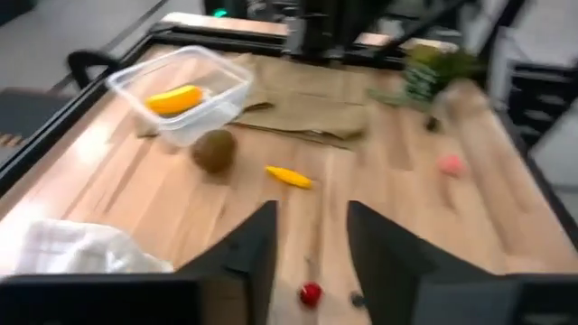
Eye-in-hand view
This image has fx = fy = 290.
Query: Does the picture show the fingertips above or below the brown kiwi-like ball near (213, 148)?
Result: below
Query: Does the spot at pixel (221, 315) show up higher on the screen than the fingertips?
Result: no
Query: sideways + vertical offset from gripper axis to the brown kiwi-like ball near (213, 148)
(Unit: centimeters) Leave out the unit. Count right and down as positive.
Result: (-11.4, 5.7)
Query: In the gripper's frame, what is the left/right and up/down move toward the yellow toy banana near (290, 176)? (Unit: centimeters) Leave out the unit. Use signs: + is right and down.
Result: (-1.1, 9.7)
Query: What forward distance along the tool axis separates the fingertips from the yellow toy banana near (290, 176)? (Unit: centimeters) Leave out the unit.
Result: 27.7
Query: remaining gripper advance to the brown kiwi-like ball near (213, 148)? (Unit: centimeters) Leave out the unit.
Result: 27.8
